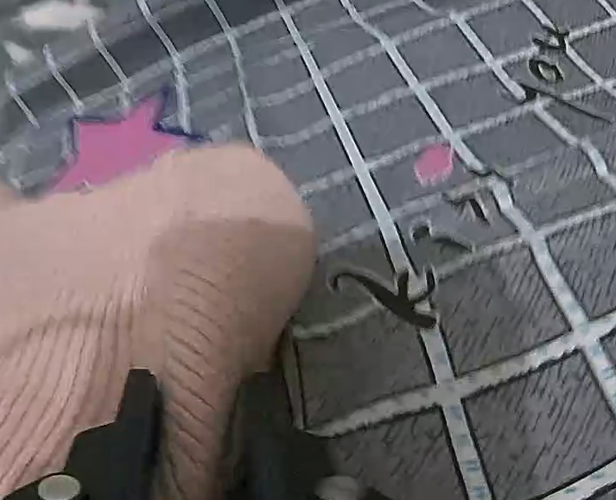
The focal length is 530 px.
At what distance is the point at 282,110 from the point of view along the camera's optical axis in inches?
10.47

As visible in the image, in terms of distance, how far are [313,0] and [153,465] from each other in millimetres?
330

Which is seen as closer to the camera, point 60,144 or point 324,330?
point 324,330

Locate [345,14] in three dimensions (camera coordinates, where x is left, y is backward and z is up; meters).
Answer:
(-0.029, -0.325, 0.153)

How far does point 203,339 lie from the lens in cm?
11.4

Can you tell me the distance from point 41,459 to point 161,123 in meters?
0.25

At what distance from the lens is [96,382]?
113 mm

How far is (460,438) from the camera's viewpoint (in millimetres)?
121

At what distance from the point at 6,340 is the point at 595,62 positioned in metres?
0.27

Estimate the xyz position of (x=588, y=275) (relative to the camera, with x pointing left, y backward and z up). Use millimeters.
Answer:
(-84, -143, -7)

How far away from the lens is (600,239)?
15.1 cm

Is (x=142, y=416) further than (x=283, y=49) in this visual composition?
No

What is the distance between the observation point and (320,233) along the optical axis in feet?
0.64

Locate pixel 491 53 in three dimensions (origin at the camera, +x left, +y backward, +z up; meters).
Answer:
(-0.096, -0.245, 0.097)

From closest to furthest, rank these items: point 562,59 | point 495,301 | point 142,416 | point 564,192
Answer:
point 142,416
point 495,301
point 564,192
point 562,59

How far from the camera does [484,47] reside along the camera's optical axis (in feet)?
0.81

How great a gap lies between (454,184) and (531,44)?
11.1cm

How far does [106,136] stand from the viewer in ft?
1.06

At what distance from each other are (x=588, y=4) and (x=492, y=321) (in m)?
0.22

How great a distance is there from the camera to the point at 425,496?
0.11 meters

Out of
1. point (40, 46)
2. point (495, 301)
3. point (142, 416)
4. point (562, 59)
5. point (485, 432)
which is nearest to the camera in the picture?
point (142, 416)

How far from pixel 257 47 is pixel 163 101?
7.2 centimetres

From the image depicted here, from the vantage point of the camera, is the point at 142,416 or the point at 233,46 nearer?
the point at 142,416
